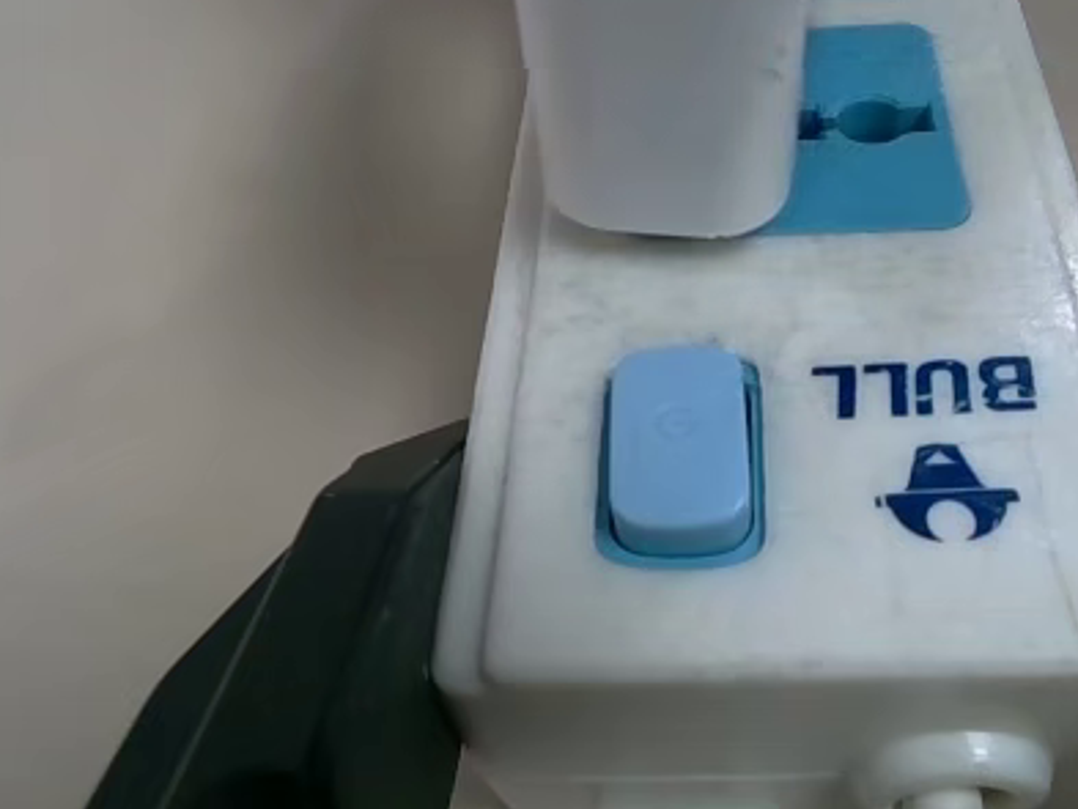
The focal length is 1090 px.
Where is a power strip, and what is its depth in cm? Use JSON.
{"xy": [961, 607], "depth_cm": 7.7}
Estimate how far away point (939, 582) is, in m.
0.079
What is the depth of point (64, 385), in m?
0.135
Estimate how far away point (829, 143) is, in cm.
10.8
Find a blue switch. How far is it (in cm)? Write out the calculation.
Pixel: (676, 409)
Opposite edges: (607, 457), (749, 446)
Apparent size = √((749 - 607)² + (457 - 446)²) = 142 px
Actual size ≈ 1.1 cm
Distance from the camera = focal length · actual size / apparent size = 1090 · 1.1 / 142 = 8.4 cm
